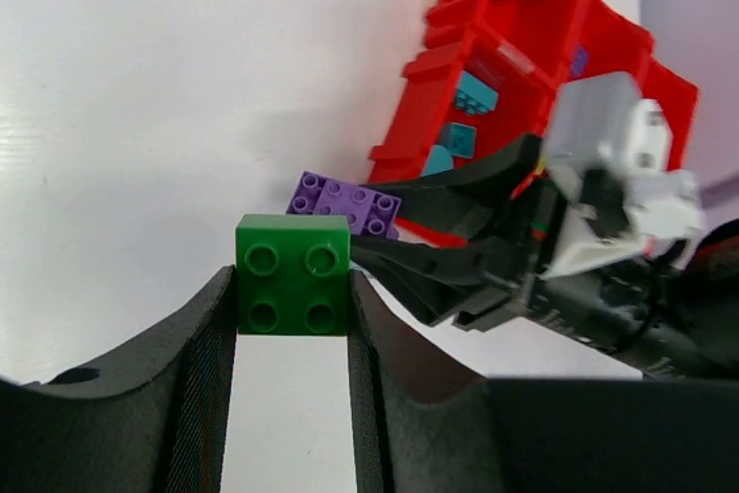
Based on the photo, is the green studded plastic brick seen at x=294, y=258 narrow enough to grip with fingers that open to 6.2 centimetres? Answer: yes
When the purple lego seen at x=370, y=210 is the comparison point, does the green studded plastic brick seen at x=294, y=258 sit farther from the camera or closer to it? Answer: closer
